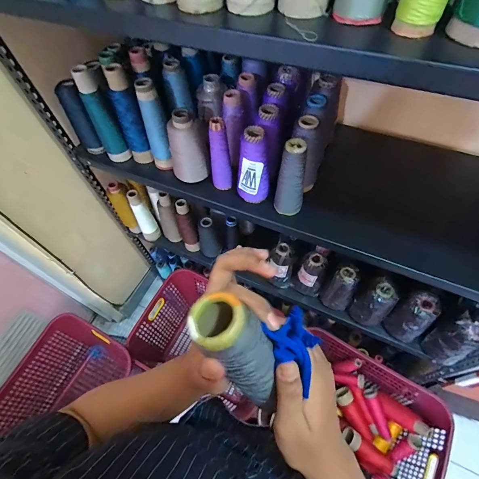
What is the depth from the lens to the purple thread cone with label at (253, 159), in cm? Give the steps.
Edges: (256, 125), (252, 203)
True size across the line of sight ≈ 16.9 cm
Apparent size = √((256 - 252)² + (203 - 125)²) = 78 px
Focal length ≈ 290 px
Distance from the camera = focal length · true size / apparent size = 290 · 16.9 / 78 = 62.8 cm
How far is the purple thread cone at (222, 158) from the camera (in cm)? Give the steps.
Edges: (215, 116), (223, 190)
True size across the line of sight ≈ 16.6 cm
Apparent size = √((223 - 215)² + (190 - 116)²) = 74 px
Distance from the camera = focal length · true size / apparent size = 290 · 16.6 / 74 = 65.1 cm
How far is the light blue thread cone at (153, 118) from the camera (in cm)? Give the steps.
Edges: (142, 77), (168, 170)
True size across the line of sight ≈ 22.4 cm
Apparent size = √((168 - 142)² + (170 - 77)²) = 97 px
Distance from the camera = focal length · true size / apparent size = 290 · 22.4 / 97 = 67.0 cm
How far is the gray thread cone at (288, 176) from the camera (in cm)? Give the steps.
Edges: (297, 137), (286, 216)
True size across the line of sight ≈ 16.5 cm
Apparent size = √((297 - 286)² + (216 - 137)²) = 80 px
Distance from the camera = focal length · true size / apparent size = 290 · 16.5 / 80 = 59.8 cm
